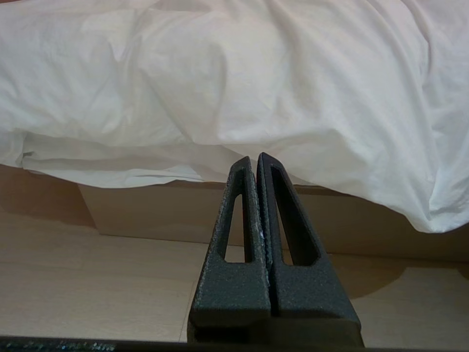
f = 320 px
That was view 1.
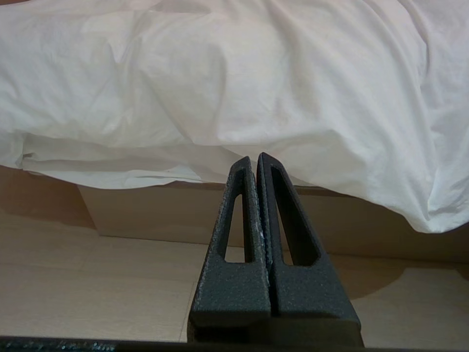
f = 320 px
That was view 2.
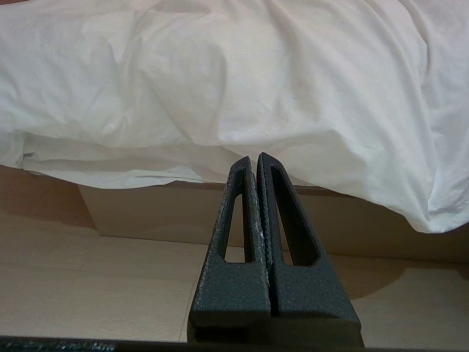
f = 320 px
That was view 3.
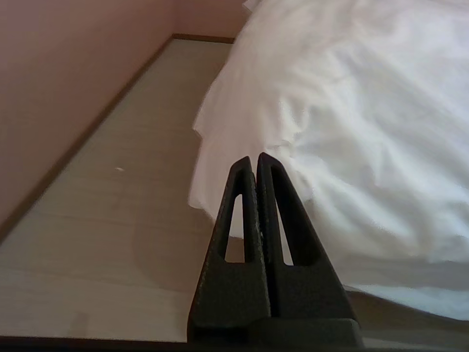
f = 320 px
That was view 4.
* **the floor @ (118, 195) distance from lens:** 104.1 centimeters
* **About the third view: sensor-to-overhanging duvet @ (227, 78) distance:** 50.7 centimeters
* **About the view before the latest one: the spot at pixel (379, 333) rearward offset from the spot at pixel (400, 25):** 16.9 centimeters
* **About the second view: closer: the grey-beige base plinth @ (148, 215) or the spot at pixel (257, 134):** The spot at pixel (257, 134)
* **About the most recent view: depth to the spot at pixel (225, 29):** 254.7 centimeters
